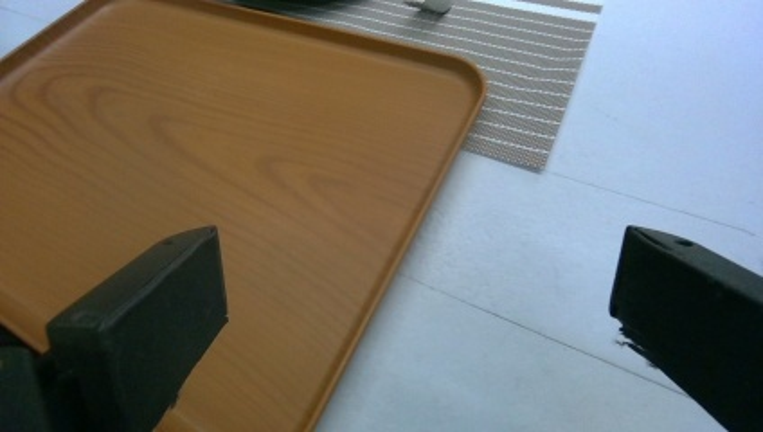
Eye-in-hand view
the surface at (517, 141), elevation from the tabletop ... 0 centimetres
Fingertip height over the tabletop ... 9 centimetres
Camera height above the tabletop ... 19 centimetres
